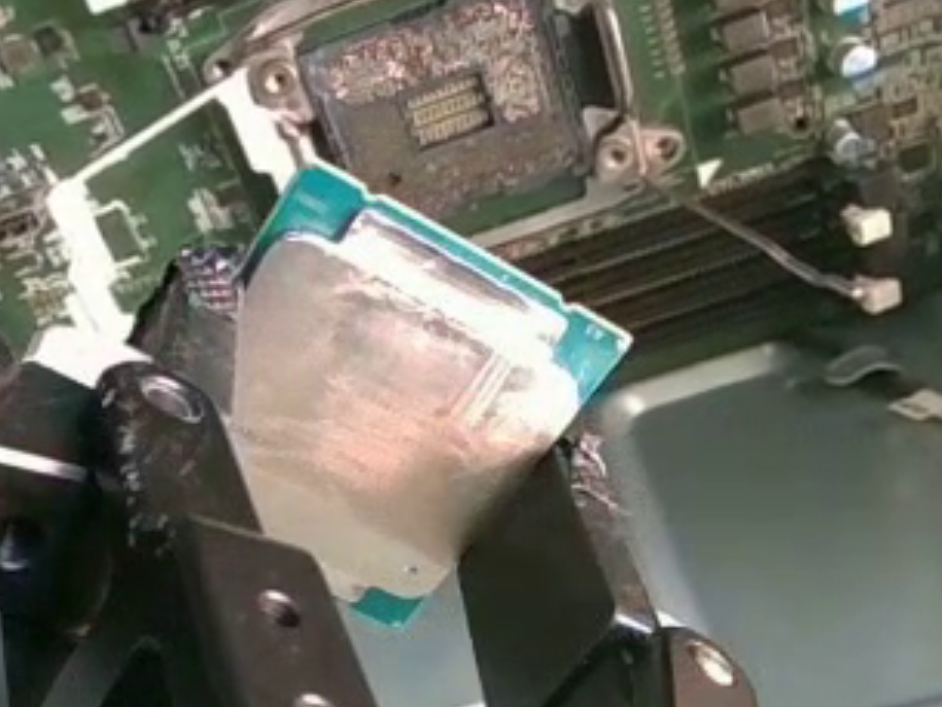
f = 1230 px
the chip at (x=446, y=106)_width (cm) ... 6
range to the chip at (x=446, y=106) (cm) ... 29
